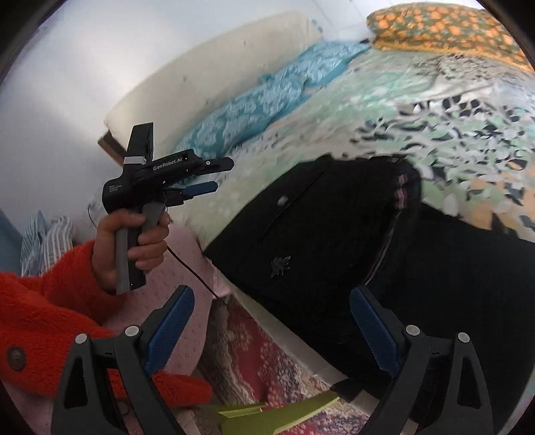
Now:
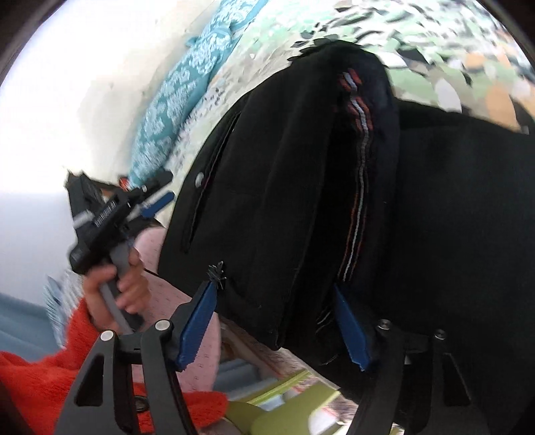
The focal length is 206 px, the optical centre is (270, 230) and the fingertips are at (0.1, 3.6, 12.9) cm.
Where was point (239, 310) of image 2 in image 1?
[282, 295]
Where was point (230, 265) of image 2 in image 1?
[292, 262]
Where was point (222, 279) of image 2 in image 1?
[285, 269]
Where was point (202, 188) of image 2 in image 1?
[284, 207]
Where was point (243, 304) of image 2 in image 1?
[289, 292]
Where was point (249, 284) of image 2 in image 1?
[300, 279]
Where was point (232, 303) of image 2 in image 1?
[277, 290]
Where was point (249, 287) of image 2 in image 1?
[299, 280]
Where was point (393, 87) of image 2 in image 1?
[421, 192]
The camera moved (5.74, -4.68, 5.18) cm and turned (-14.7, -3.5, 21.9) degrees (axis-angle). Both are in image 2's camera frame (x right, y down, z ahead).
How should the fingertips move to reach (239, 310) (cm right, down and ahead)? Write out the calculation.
Same point in image 1: (282, 295)
Lens distortion: small
Corrected for the turn = (282, 295) rotated by (14.7, 3.5, -21.9) degrees = (307, 231)
Parallax in y = 231 - 310 = -79 px
Pixels from centre = 231 - 230 = 1 px
Depth = (focal length · move down - pixels from centre · move ahead) / parallax = (206 · (-4.68) - 1 · 5.18) / (-79) = (-964.08 - 5.18) / (-79) = -969.26 / (-79) = 12.3 cm
Right of the camera ≈ -2.0 cm
Down from the camera ≈ 5.1 cm
Offset = (right, down, depth) - fingertips = (-2.0, 5.1, 12.3) - (0.1, 3.6, 12.9) = (-2.1, 1.5, -0.6) cm
Between the fingers? maybe
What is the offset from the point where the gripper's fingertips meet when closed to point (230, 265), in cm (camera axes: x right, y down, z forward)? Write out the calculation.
Same point in image 1: (292, 262)
Lens distortion: small
Corrected for the turn = (292, 262) rotated by (14.7, 3.5, -21.9) degrees = (305, 197)
Parallax in x = 305 - 230 = 75 px
Pixels from centre = 305 - 270 = 35 px
Depth = (focal length · move right - pixels from centre · move ahead) / parallax = (206 · 5.74 - 35 · 5.18) / 75 = (1182.44 - 181.3) / 75 = 1001.14 / 75 = 13.3 cm
Right of the camera = (x - centre x) · depth / focal length = (230 - 270) · 13.3 / 206 = -2.6 cm
Down from the camera = (y - centre y) · depth / focal length = (265 - 230) · 13.3 / 206 = 2.3 cm
Offset = (right, down, depth) - fingertips = (-2.6, 2.3, 13.3) - (0.1, 3.6, 12.9) = (-2.7, -1.3, 0.4) cm
Between the fingers? maybe
